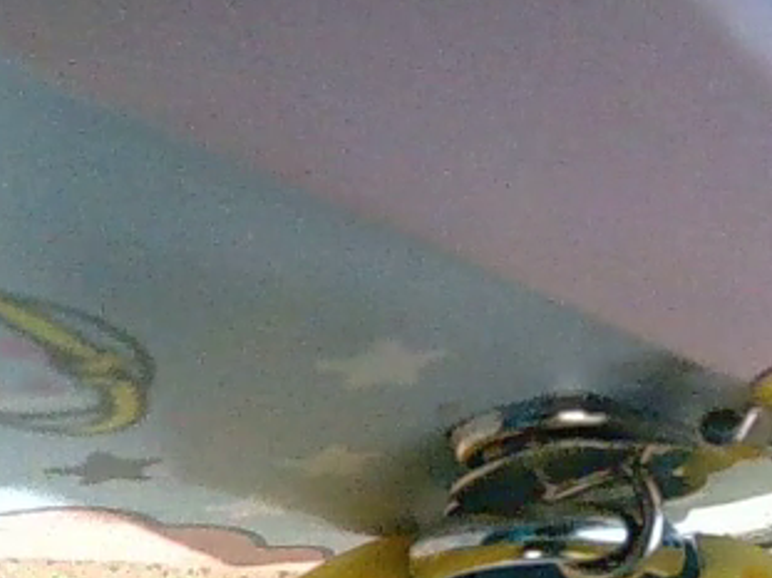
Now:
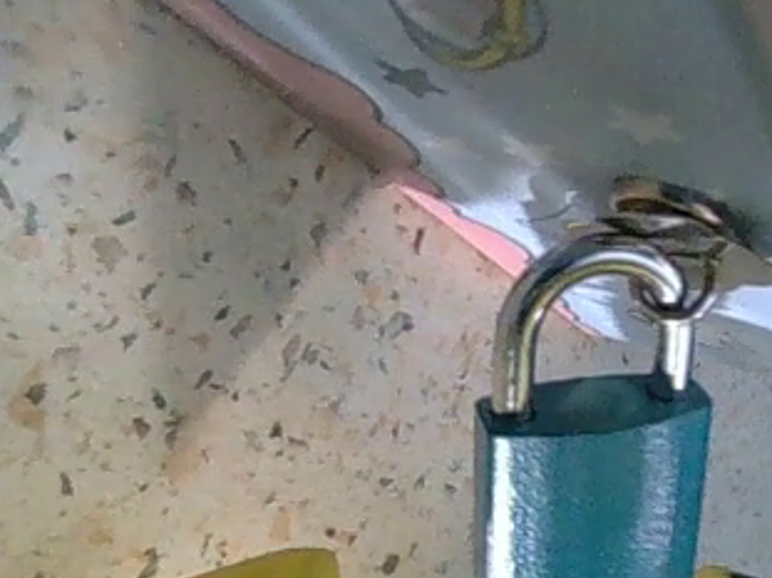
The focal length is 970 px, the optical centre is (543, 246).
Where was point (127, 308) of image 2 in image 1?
out of view
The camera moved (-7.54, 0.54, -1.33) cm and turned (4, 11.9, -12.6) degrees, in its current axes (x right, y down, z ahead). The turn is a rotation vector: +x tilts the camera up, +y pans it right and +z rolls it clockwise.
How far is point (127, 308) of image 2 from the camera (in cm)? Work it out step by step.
Match in image 1: out of view, so can't triangulate
Depth: about 9.3 cm
